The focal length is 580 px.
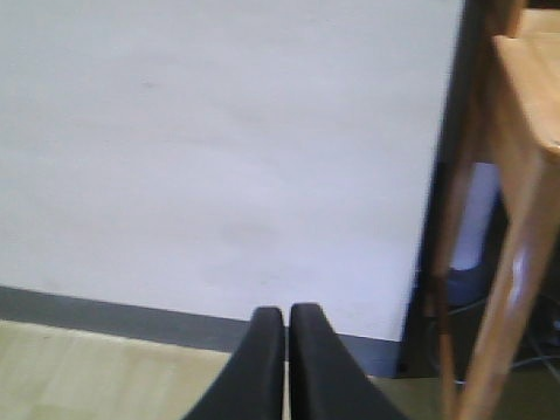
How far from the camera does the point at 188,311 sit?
1214 millimetres

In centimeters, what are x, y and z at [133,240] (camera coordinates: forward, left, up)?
(112.1, 28.1, -5.9)

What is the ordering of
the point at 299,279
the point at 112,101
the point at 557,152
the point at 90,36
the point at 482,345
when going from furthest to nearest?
the point at 299,279 → the point at 112,101 → the point at 90,36 → the point at 482,345 → the point at 557,152

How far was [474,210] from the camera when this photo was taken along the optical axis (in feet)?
4.144

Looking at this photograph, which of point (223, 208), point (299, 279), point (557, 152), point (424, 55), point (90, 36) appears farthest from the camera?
point (299, 279)

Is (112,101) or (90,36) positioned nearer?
(90,36)

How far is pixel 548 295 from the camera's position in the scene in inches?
57.11

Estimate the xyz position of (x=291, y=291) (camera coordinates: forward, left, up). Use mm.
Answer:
(1133, -23, -160)

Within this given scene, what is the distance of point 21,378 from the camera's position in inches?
47.66

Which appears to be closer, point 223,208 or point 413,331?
point 223,208

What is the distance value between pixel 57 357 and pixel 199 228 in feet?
1.505

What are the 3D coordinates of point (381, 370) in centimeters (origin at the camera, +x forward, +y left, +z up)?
(122.2, -21.3, -33.6)

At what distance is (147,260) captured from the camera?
1.147 metres

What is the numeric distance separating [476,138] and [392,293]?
32.8cm

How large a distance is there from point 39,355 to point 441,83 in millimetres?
988

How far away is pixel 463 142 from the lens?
3.591ft

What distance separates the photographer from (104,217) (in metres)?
1.098

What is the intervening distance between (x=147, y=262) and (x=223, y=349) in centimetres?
26.2

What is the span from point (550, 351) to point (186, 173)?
908 mm

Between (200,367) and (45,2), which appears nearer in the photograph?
(45,2)

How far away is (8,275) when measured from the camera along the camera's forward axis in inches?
49.36

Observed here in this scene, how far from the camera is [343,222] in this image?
1.010 metres

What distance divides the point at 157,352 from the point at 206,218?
372 mm
